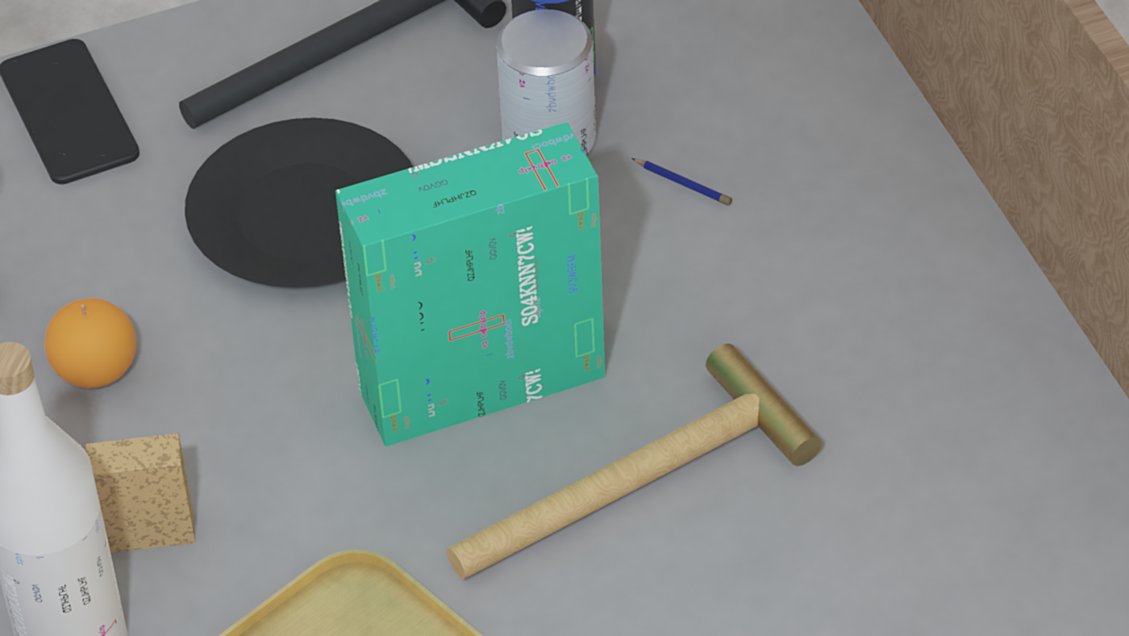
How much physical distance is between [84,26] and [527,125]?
150.7 centimetres

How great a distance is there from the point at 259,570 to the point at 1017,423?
561 millimetres

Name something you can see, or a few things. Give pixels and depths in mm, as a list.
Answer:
- box (474,282): 2357 mm
- plate (284,198): 2616 mm

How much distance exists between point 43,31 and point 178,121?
53.12 inches

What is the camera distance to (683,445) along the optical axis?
2409mm

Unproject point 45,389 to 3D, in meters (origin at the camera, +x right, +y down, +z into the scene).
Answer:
(-0.387, 0.053, 2.496)

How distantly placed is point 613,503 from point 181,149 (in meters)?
0.503

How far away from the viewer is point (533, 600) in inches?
92.48

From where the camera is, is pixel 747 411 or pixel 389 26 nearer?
pixel 747 411

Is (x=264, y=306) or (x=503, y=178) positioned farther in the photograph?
(x=264, y=306)

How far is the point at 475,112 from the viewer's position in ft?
8.793

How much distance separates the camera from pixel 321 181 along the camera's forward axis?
103.47 inches

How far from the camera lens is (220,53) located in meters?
2.736

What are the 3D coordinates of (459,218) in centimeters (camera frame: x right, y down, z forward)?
(-7.3, -6.9, 230.5)

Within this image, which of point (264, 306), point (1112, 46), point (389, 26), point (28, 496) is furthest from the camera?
point (389, 26)

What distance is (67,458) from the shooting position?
217.4 centimetres

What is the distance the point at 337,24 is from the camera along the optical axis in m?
2.717

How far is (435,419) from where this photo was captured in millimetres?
2446
